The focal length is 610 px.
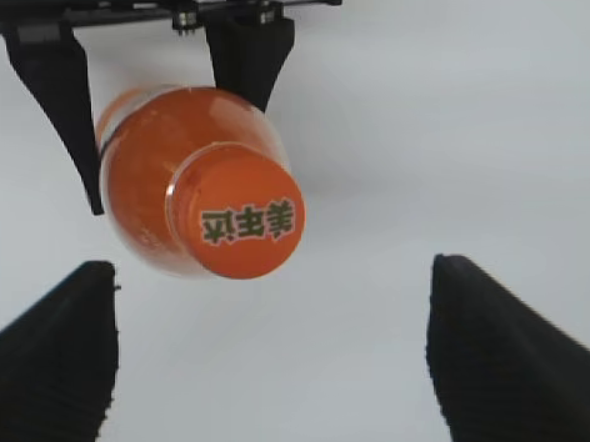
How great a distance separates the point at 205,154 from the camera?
0.149 meters

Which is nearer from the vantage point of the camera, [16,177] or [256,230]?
[256,230]

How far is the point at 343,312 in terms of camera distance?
1.373 feet

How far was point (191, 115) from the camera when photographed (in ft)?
0.598

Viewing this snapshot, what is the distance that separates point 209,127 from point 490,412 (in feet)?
0.371

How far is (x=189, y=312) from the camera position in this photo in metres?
0.387

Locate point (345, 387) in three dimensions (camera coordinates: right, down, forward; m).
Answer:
(0.034, 0.113, 0.428)

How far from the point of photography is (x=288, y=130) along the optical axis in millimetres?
384

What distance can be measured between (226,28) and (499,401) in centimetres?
19.4

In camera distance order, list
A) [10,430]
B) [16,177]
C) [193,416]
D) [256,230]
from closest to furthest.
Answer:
[10,430] < [256,230] < [16,177] < [193,416]

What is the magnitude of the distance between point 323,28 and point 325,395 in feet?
0.797

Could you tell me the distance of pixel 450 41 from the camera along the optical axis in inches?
15.99

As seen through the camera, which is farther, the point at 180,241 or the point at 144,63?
the point at 144,63

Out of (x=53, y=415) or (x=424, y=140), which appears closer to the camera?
(x=53, y=415)

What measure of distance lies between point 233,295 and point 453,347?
0.293 metres

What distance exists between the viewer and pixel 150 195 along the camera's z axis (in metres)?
0.169

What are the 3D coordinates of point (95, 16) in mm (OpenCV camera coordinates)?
(-70, -72, 212)

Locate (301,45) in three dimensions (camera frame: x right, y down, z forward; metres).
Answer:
(0.004, -0.110, 0.377)

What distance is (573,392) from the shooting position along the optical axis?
76 mm

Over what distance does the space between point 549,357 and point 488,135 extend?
366 millimetres

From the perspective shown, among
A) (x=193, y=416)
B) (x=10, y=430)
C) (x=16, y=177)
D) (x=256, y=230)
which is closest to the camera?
(x=10, y=430)

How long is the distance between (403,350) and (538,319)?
0.352 meters

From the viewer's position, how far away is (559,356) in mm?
85
